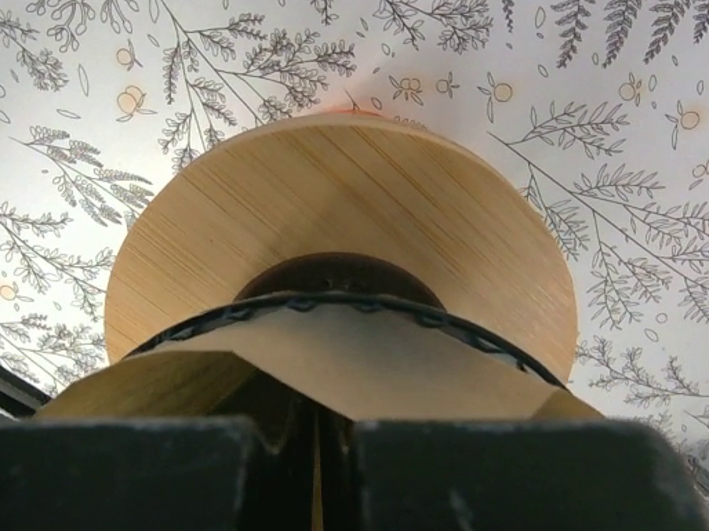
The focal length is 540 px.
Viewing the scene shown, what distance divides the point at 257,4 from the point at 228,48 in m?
0.023

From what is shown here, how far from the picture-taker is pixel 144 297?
0.129m

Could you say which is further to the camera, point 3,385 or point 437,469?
point 3,385

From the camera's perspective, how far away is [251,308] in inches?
3.80

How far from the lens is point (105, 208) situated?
26.8 cm

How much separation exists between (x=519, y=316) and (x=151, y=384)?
96 mm

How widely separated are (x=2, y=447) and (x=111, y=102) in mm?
248

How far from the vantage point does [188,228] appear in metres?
0.122

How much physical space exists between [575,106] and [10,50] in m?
0.260

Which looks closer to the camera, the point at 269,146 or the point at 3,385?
the point at 269,146

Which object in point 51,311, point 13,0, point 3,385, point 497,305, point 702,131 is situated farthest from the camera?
point 3,385

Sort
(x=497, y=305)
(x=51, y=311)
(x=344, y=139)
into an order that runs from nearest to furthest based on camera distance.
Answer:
1. (x=344, y=139)
2. (x=497, y=305)
3. (x=51, y=311)

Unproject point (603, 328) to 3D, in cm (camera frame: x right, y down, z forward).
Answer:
(13.7, 3.5, 30.6)

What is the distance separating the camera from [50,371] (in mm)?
312

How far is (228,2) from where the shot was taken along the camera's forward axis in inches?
8.99

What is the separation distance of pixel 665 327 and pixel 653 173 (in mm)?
92

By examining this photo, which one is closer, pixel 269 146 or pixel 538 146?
pixel 269 146

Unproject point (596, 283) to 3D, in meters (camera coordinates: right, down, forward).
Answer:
(0.128, 0.009, 0.293)

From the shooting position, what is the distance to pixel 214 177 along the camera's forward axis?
11.7 cm

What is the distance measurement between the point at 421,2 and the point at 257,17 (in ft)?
0.233

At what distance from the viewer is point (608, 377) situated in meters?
0.321

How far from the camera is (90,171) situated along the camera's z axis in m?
0.260

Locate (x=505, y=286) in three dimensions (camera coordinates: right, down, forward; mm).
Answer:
(37, 5, 134)
